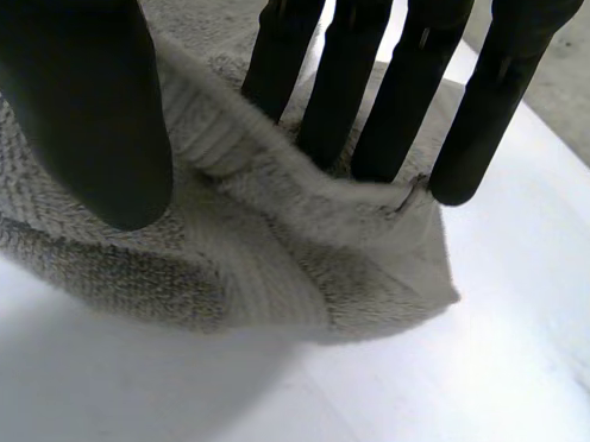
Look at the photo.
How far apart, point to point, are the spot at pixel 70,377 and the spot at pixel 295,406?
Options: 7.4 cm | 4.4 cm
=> 7.4 cm
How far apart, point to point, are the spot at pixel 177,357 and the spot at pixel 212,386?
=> 1.5 cm
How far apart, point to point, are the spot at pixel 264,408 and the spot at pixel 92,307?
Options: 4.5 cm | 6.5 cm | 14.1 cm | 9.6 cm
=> 6.5 cm
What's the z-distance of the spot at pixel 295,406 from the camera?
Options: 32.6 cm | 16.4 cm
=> 16.4 cm
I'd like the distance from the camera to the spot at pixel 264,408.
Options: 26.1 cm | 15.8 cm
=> 15.8 cm
